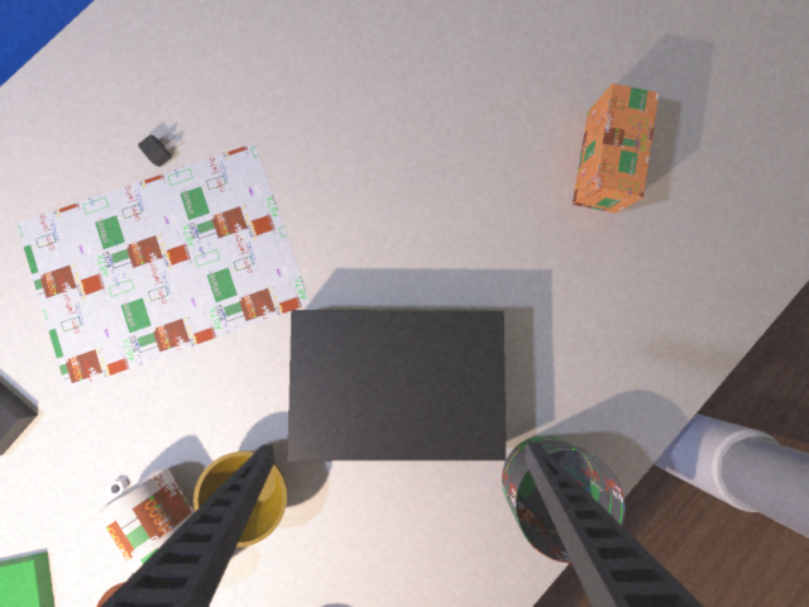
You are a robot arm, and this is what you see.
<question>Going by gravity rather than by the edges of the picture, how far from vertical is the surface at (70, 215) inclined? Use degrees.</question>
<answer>90 degrees</answer>
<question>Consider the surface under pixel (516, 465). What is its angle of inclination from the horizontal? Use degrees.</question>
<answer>86 degrees</answer>
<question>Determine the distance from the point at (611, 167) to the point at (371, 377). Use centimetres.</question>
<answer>34.2 cm</answer>
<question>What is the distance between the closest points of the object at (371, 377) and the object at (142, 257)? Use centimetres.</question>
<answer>0.6 cm</answer>
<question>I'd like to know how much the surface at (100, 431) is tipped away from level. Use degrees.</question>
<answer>0 degrees</answer>
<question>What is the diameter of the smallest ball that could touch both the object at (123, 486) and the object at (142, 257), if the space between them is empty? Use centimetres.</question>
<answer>11.3 cm</answer>
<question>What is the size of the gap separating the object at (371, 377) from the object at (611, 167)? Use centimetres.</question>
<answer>16.5 cm</answer>
